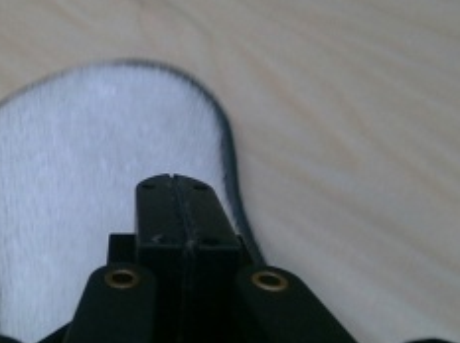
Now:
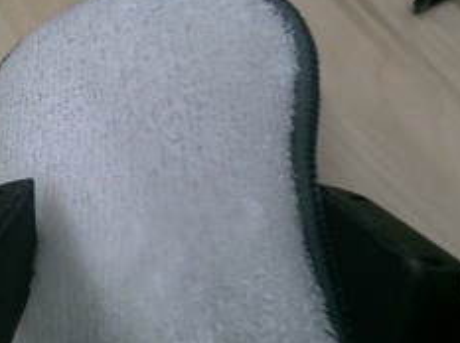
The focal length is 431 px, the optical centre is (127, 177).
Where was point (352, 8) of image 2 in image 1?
out of view
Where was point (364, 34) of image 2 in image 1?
out of view
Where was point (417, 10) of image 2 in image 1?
out of view
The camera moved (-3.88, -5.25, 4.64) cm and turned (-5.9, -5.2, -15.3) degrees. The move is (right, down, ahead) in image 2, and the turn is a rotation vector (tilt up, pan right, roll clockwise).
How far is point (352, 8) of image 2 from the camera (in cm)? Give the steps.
Same point in image 1: out of view, so can't triangulate
Depth ≈ 15.0 cm
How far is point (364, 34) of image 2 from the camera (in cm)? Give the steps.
Same point in image 1: out of view, so can't triangulate
Depth ≈ 14.5 cm
